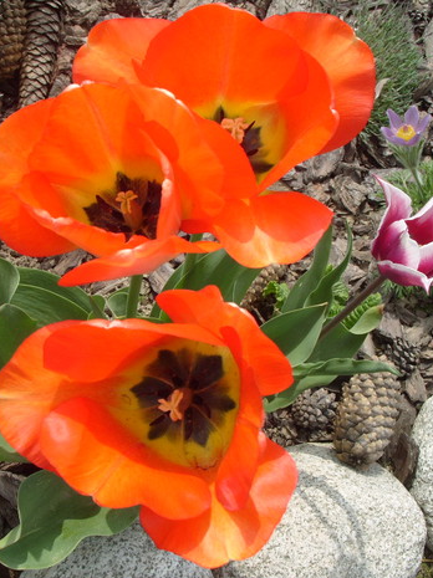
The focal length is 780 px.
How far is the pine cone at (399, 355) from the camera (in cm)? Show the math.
Edge pixels: (391, 339), (415, 370)
True size ≈ 3.2 cm
Apparent size = √((415 - 391)² + (370 - 339)²) = 39 px
Distance = focal length × true size / apparent size = 780 × 3.2 / 39 = 64.0 cm
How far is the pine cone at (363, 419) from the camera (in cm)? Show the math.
Edge pixels: (378, 372), (354, 467)
True size ≈ 7.3 cm
Apparent size = √((378 - 354)² + (467 - 372)²) = 98 px
Distance = focal length × true size / apparent size = 780 × 7.3 / 98 = 58.1 cm
